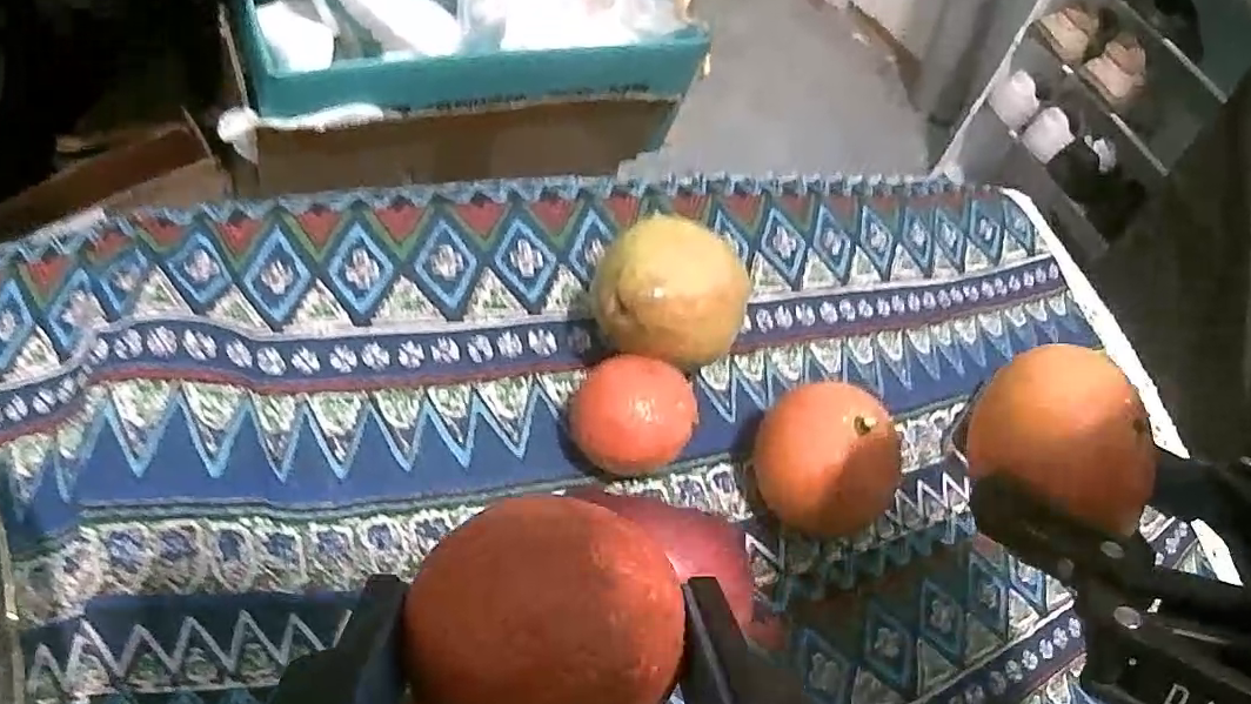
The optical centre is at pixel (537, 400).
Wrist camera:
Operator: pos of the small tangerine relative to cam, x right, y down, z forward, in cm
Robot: (3.4, 0.4, 25.9)
